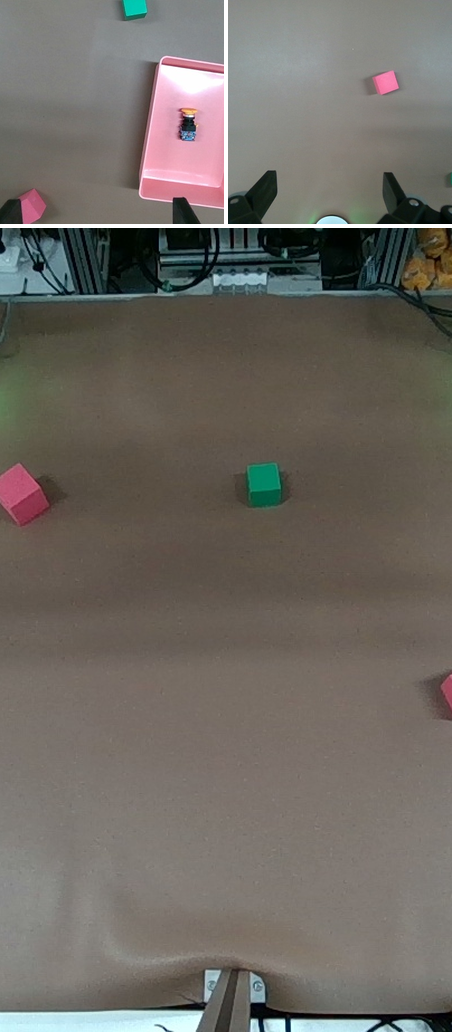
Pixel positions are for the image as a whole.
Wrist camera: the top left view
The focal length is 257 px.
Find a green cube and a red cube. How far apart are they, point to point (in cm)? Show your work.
Green cube: pixel (133, 6), depth: about 57.4 cm
Red cube: pixel (30, 206), depth: about 61.6 cm
Difference in the image plane: about 52.9 cm
Depth difference = 61.6 - 57.4 = 4.2 cm
Distance = sqrt(difference in the image plane^2 + depth difference^2) = sqrt(52.9^2 + 4.2^2) = 53.1 cm
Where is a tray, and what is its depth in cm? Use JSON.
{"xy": [148, 127], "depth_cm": 61.4}
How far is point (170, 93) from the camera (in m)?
0.646
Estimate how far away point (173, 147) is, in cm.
66.5
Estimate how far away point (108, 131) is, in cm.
66.0
